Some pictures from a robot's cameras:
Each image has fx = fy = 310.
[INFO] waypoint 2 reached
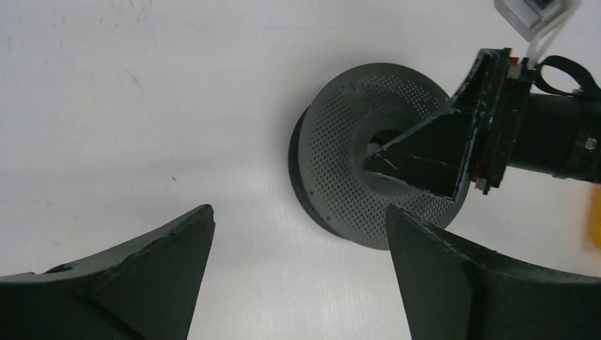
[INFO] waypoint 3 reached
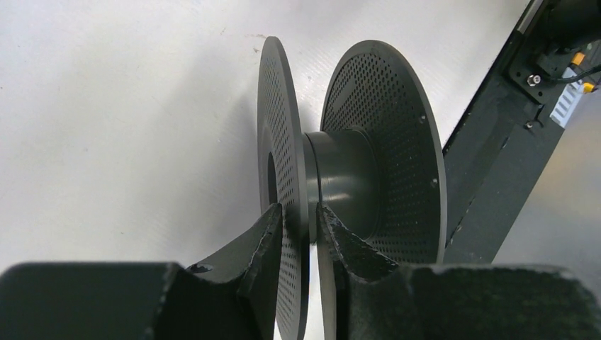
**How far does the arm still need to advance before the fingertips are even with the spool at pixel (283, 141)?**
3.2 centimetres

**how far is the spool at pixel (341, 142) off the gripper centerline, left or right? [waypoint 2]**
right by 3.9 centimetres

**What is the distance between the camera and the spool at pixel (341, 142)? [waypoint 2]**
31.5 centimetres

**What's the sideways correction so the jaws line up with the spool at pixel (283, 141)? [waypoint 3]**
left by 0.9 centimetres

